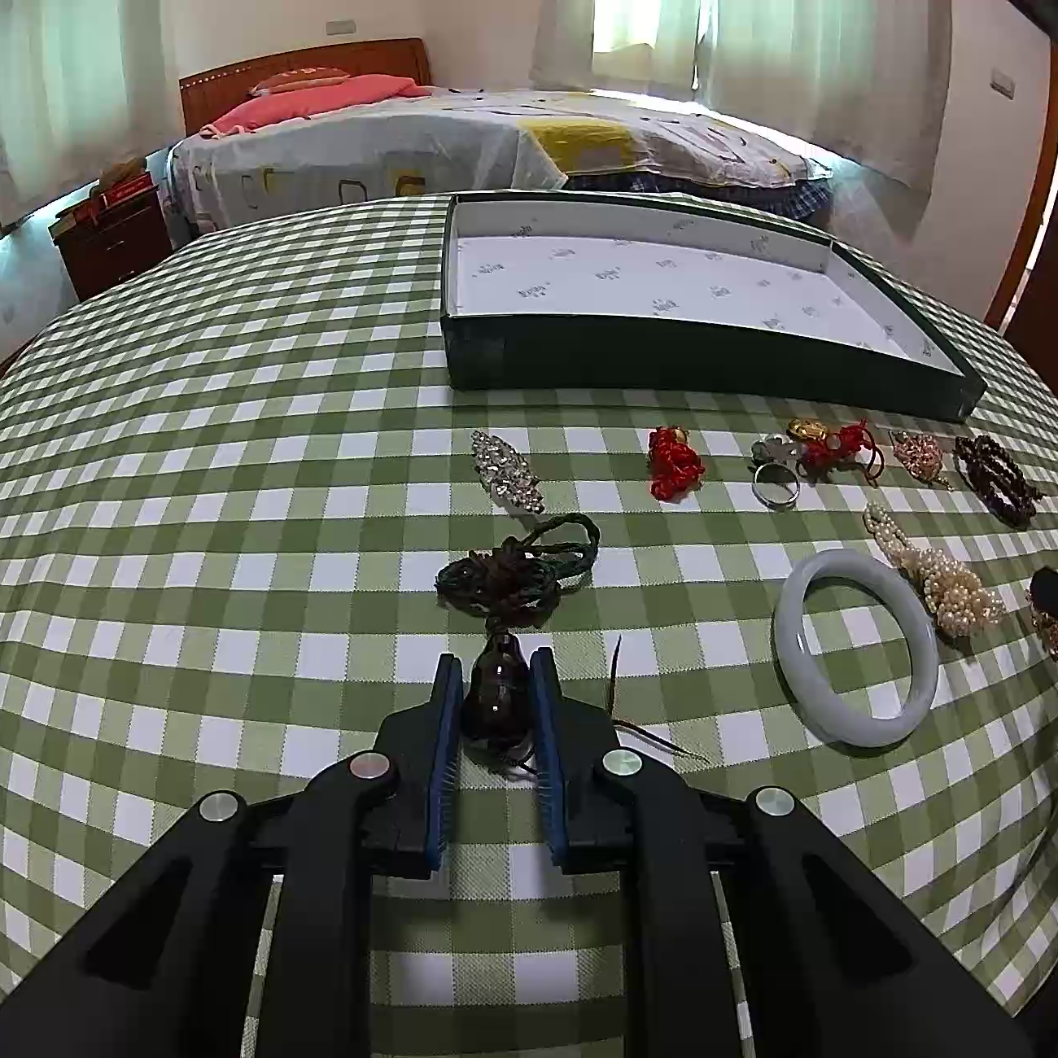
[INFO] range to the red knot: 17 cm
[INFO] distance from camera to the rhinestone clip: 16 cm
[INFO] the dark gourd-shaped pendant depth value: 11 cm
